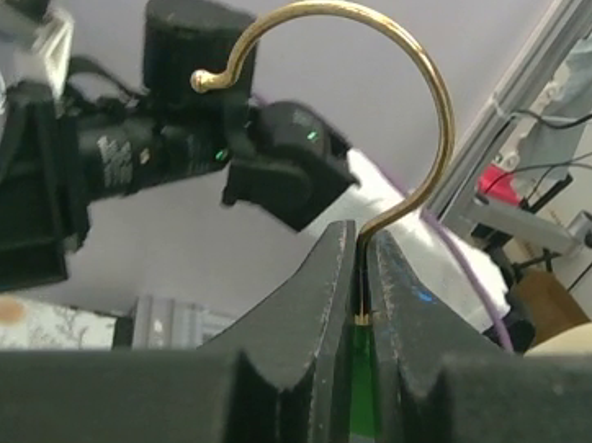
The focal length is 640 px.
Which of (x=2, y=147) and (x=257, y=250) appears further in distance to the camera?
(x=257, y=250)

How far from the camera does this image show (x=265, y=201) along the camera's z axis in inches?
16.98

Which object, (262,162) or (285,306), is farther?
(262,162)

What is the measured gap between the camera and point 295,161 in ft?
1.39

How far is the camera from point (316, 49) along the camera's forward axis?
2.273 ft

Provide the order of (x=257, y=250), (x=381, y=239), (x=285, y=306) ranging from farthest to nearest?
(x=257, y=250) → (x=381, y=239) → (x=285, y=306)

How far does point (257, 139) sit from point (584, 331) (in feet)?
3.97

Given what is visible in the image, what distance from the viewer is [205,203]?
81.4 cm

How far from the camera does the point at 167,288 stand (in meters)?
0.90

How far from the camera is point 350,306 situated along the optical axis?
0.10 metres

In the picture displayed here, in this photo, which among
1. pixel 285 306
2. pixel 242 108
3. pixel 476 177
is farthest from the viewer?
pixel 476 177

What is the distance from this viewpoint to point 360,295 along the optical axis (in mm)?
109

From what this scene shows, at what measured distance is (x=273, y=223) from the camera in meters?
0.85

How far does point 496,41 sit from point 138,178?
490 mm

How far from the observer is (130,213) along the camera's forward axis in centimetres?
80.5

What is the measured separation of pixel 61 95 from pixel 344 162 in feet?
0.60

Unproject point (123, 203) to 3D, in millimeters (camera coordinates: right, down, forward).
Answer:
(-205, -23, 796)

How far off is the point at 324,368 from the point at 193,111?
0.36m

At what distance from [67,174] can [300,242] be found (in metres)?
0.54

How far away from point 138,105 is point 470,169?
48.6cm

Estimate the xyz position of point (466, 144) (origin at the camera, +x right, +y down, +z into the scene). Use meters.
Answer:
(0.214, -0.096, 0.781)

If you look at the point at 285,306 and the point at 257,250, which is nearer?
the point at 285,306

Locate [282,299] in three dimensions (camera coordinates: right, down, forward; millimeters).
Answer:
(-2, 12, 99)
